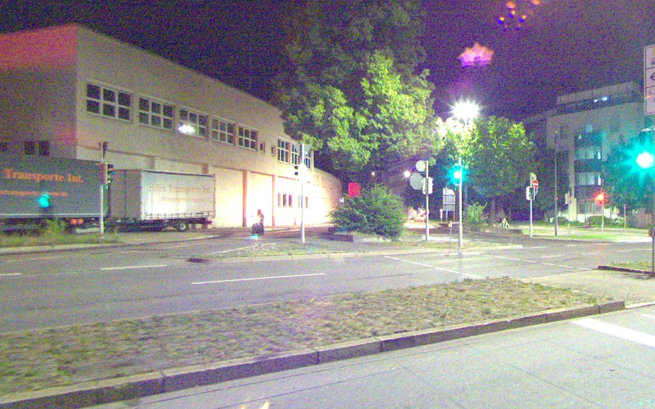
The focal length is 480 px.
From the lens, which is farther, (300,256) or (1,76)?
(1,76)

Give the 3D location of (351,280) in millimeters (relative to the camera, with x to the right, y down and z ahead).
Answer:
(507, 1483, 9723)

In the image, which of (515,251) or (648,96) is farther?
(515,251)

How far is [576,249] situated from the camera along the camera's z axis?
18.3 meters

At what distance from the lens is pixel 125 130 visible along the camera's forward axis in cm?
3255

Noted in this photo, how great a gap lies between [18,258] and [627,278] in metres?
14.8

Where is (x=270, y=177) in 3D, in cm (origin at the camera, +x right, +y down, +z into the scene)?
(-561, -260, 4991)

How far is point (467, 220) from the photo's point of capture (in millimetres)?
41906

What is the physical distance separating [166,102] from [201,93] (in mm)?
3840

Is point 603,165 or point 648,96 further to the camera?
point 603,165

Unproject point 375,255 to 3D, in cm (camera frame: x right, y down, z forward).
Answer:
(155, 155, 1508)

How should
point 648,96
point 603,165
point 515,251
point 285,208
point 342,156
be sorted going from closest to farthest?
point 648,96
point 515,251
point 342,156
point 285,208
point 603,165

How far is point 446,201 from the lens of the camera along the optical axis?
52492 millimetres

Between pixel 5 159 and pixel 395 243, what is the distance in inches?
703

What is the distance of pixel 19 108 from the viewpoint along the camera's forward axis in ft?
103

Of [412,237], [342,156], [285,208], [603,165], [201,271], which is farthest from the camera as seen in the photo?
[603,165]

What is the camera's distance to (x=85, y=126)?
3016 cm

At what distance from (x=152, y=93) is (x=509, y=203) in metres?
59.8

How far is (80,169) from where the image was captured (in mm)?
26479

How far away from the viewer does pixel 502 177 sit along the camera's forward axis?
39.2 metres

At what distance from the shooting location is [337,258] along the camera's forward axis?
14.2m

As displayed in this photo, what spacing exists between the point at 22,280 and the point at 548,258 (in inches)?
529

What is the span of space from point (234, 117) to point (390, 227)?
23.3 m
